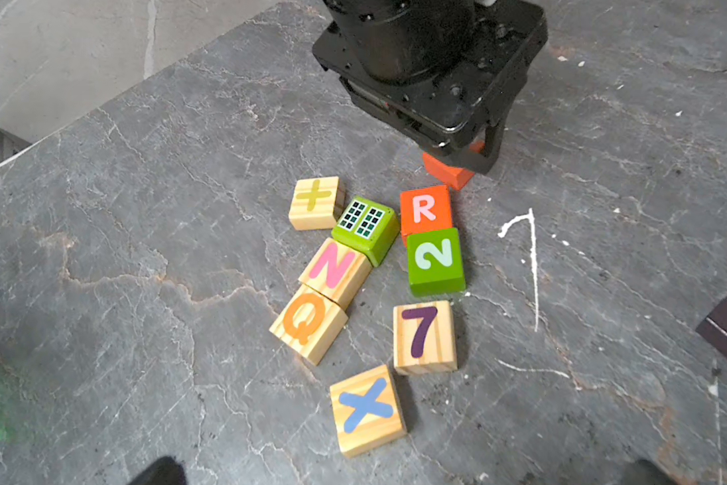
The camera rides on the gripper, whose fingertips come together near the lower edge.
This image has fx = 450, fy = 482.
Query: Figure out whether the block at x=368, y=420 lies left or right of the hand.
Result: left
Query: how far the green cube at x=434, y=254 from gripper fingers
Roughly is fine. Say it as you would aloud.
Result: fifteen centimetres
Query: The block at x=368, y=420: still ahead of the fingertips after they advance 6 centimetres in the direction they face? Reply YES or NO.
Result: YES
